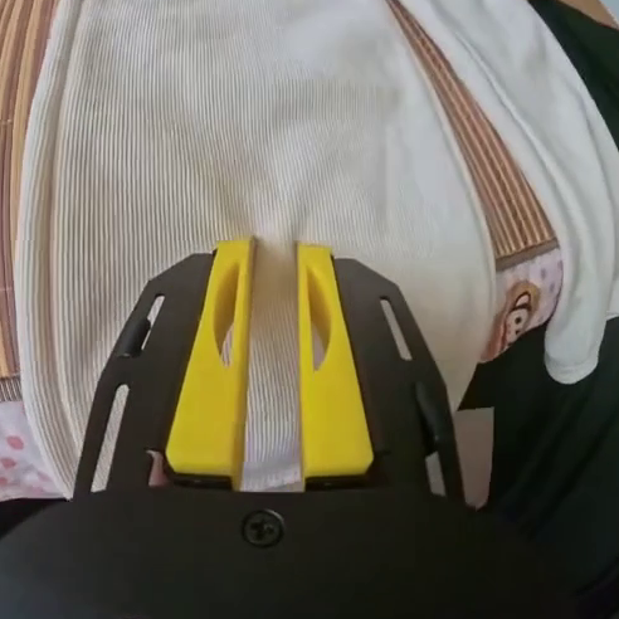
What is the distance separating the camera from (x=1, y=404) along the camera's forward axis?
14.6 cm

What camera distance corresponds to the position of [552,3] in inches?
15.67

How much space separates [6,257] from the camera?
0.15 m

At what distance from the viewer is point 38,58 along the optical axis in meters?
0.16

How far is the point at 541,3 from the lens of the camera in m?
0.41

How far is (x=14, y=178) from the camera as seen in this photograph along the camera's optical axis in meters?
0.16

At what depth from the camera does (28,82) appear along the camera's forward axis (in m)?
0.16

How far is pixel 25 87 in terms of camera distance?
158 mm

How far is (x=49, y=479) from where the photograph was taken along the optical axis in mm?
175

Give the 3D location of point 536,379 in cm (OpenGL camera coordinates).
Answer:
(35.0, -11.8, -48.9)
